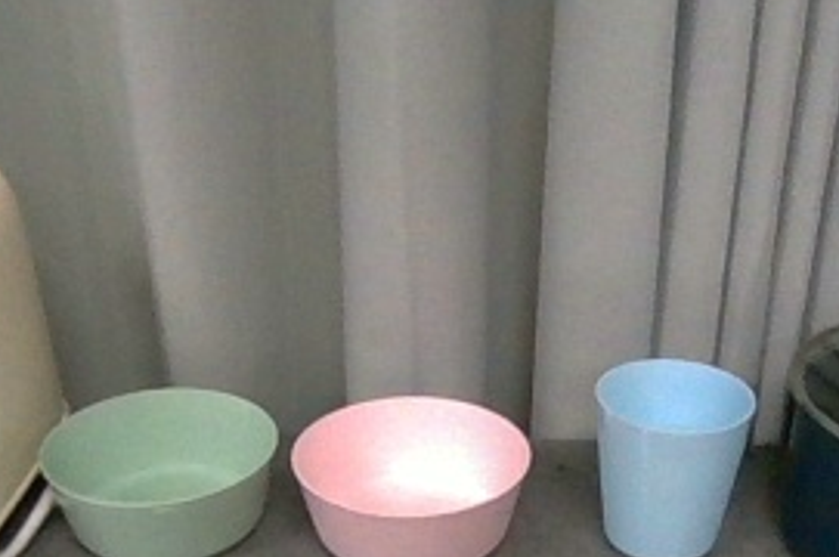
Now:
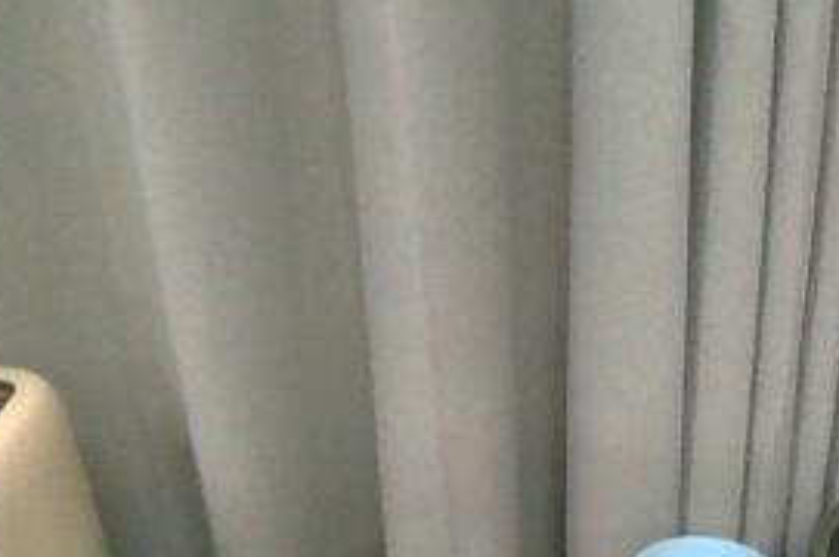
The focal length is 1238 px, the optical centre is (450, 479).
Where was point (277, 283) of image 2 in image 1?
[245, 82]
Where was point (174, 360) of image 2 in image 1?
[134, 158]
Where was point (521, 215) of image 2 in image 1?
[503, 20]
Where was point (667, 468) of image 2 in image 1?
[640, 304]
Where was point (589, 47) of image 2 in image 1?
out of view
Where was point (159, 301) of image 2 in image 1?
[121, 98]
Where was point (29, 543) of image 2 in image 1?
out of view
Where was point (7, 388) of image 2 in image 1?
out of view
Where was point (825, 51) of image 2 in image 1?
out of view
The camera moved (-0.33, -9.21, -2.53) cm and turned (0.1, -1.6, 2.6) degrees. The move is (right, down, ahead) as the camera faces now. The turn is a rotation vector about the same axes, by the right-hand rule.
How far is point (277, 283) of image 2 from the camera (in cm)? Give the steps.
Match in image 1: (245, 82)
Lens distortion: small
Corrected for the turn = (245, 82) rotated by (-0.1, 1.6, -2.6) degrees = (263, 95)
Parallax in y = 95 − 283 = -188 px
Pixels from centre = 95 − 479 = -384 px
Depth = (focal length × move down − pixels from centre × move ahead) / parallax = (1238 × (-9.21) − (-384) × (-2.53)) / (-188) = (-11401.98 − 971.52) / (-188) = -12373.5 / (-188) = 65.8 cm
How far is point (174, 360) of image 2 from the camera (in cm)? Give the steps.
Match in image 1: (134, 158)
Lens distortion: small
Corrected for the turn = (134, 158) rotated by (-0.1, 1.6, -2.6) degrees = (157, 176)
Parallax in y = 176 − 360 = -184 px
Pixels from centre = 176 − 479 = -303 px
Depth = (focal length × move down − pixels from centre × move ahead) / parallax = (1238 × (-9.21) − (-303) × (-2.53)) / (-184) = (-11401.98 − 766.59) / (-184) = -12168.57 / (-184) = 66.1 cm
